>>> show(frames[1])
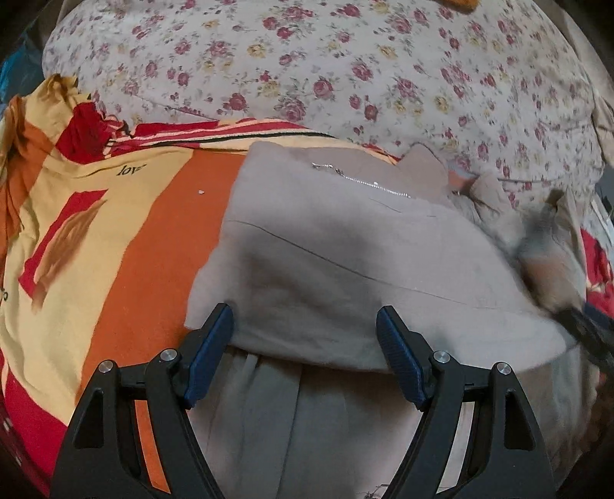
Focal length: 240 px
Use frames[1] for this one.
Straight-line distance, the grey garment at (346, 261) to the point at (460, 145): 11.1 inches.
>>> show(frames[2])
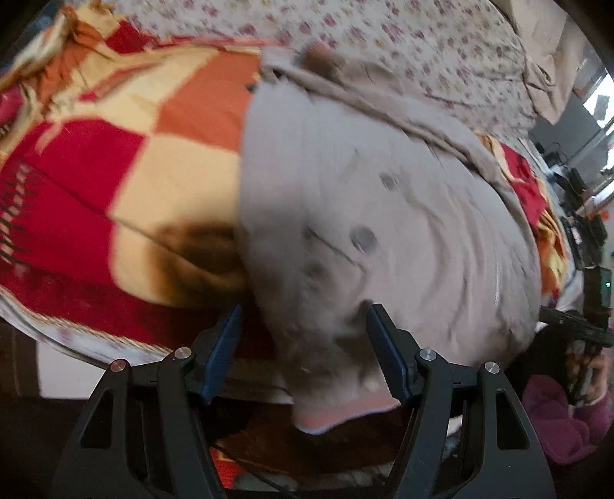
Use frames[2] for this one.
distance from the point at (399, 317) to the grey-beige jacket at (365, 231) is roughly 2.4 inches
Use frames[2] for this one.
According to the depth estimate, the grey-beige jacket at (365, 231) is 5.9 inches from the camera.
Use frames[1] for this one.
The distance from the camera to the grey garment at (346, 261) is 6.0 inches.
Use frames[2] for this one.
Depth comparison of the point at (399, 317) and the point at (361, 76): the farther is the point at (361, 76).
